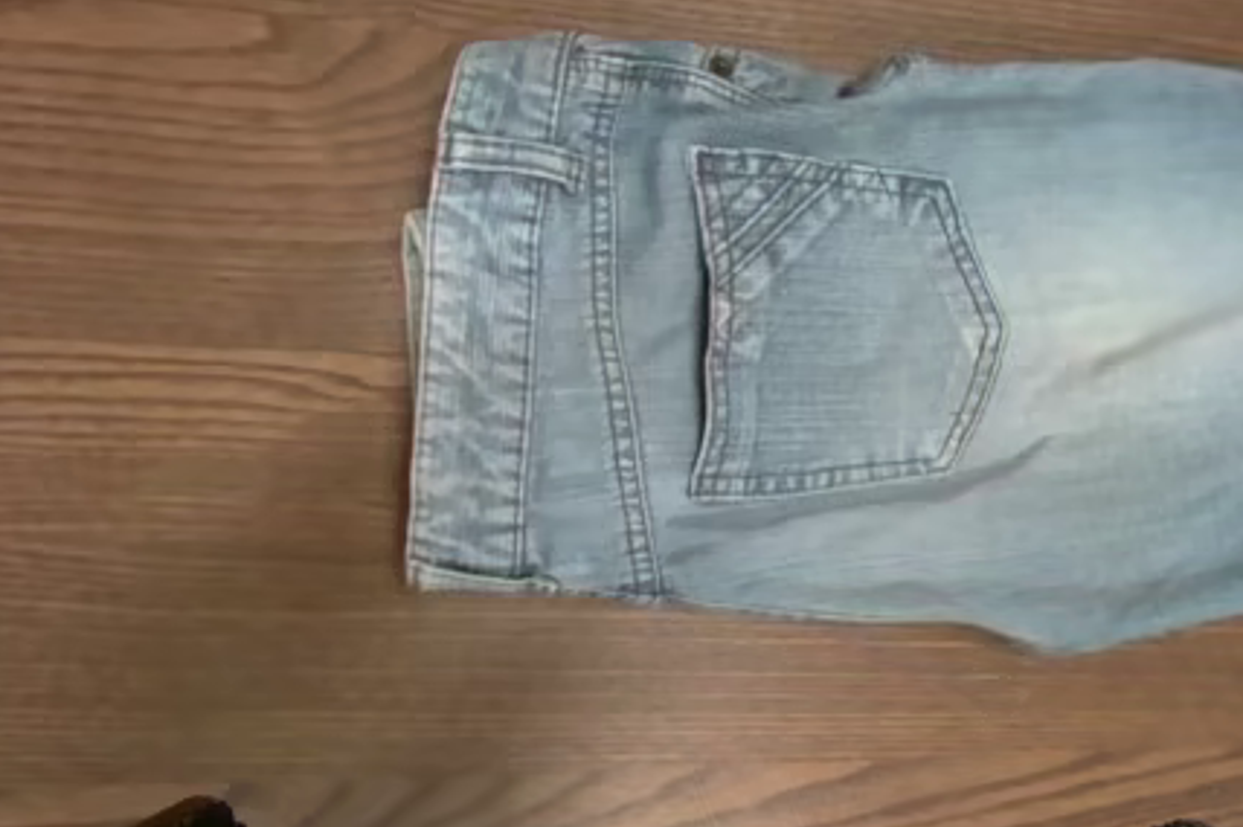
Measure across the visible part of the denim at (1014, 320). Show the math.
Real span ≈ 23.8 cm
Edge pixels: (1001, 634), (1026, 63)
Apparent span = sqrt((1026 - 1001)^2 + (634 - 63)^2) = 572 px
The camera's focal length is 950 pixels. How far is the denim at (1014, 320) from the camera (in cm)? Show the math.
Depth = focal length * real span / apparent span = 950 * 23.8 / 572 = 39.5 cm
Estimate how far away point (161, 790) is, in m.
0.348
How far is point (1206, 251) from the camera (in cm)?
40.0
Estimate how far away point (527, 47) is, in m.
0.337
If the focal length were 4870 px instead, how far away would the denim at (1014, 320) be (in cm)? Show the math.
Depth = focal length * real span / apparent span = 4870 * 23.8 / 572 = 202.6 cm
